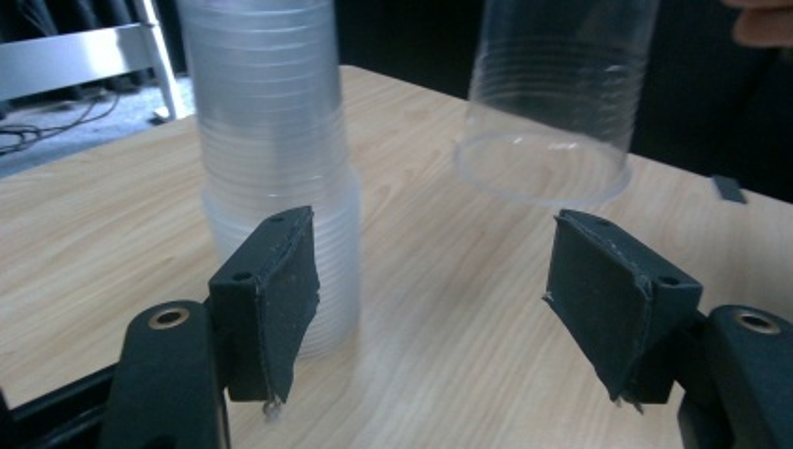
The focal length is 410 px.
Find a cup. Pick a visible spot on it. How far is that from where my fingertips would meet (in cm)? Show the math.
Where the fingertips would meet: pixel (431, 251), depth ≈ 11.4 cm
Cup: pixel (541, 152), depth ≈ 14.0 cm
Forward = object depth − fingertip depth = 14.0 − 11.4 = 2.6 cm
Right of the fingertips ≈ 4.0 cm
Down from the fingertips ≈ -3.3 cm
Straight-line distance = √(forward² + right² + down²) = √(2.6² + 4.0² + (-3.3)²) = 5.8 cm
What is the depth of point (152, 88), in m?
1.946
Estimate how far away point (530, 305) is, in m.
0.261
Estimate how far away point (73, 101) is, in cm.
178.7
